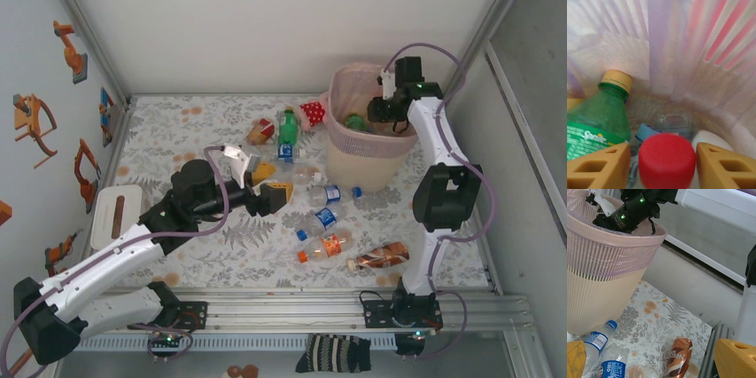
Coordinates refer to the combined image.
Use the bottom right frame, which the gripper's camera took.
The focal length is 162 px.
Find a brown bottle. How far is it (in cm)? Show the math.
Pixel: (678, 359)
Opposite edges: (667, 359), (688, 364)
Span in pixels = sqrt((688 - 667)**2 + (364 - 359)**2) = 22 px
True span ~ 5.6 cm
Distance = focal length * true span / span in pixels = 162 * 5.6 / 22 = 41.2 cm
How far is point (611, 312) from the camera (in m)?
0.426
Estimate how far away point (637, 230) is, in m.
0.443
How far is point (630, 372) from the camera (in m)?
0.402
